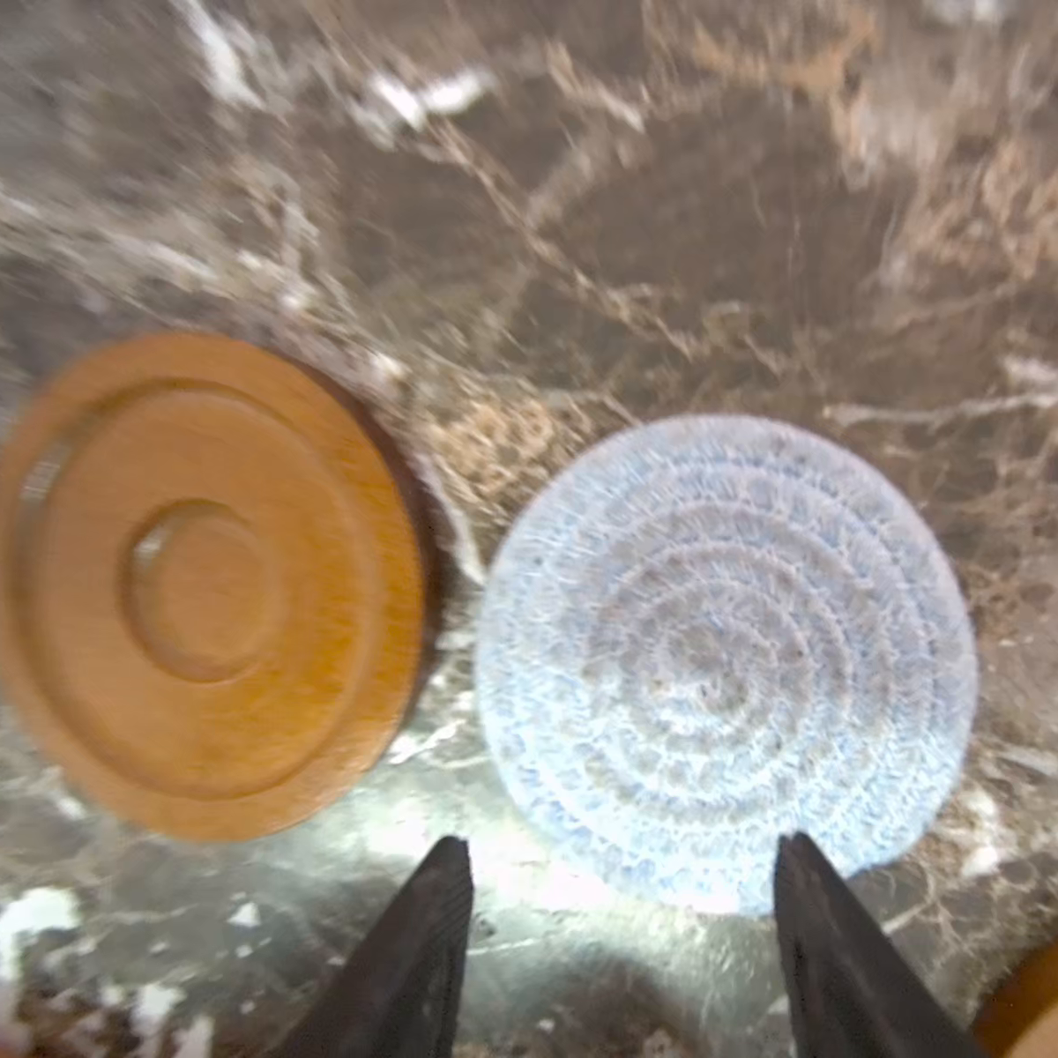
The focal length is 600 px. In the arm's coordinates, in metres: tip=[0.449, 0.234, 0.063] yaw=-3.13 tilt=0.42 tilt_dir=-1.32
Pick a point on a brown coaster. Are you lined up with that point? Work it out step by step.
Brown coaster: at (204, 570)
Spot straight below the gripper: (631, 761)
Gap right in the image ≈ -0.100 m
Gap up in the image ≈ 0.039 m
Image right, in the arm's axes = (cos(yaw), sin(yaw)) = (cos(-3.13), sin(-3.13)) = (-1.000, -0.012)
Image up, in the arm's axes = (-sin(yaw), cos(yaw)) = (0.012, -1.000)
Move = gap right × image right + gap up × image up = -0.100 × (-1.000, -0.012) + 0.039 × (0.012, -1.000) = (0.100, -0.038) m
Goal = tip + move = (0.449, 0.234) + (0.100, -0.038) = (0.549, 0.196) m
Distance to move = √(0.100² + (-0.038)²) = 0.107 m
Lined up (within 0.02 m)? 0.107 ≥ 0.02, so no
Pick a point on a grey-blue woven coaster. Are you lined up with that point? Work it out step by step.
Grey-blue woven coaster: at (726, 655)
Spot straight below the gripper: (631, 761)
Gap right in the image ≈ 0.020 m
Gap up in the image ≈ 0.023 m
Image right, in the arm's axes = (cos(yaw), sin(yaw)) = (cos(-3.13), sin(-3.13)) = (-1.000, -0.012)
Image up, in the arm's axes = (-sin(yaw), cos(yaw)) = (0.012, -1.000)
Move = gap right × image right + gap up × image up = 0.020 × (-1.000, -0.012) + 0.023 × (0.012, -1.000) = (-0.020, -0.023) m
Goal = tip + move = (0.449, 0.234) + (-0.020, -0.023) = (0.429, 0.211) m
Distance to move = √((-0.020)² + (-0.023)²) = 0.030 m
Lined up (within 0.02 m)? 0.030 ≥ 0.02, so no
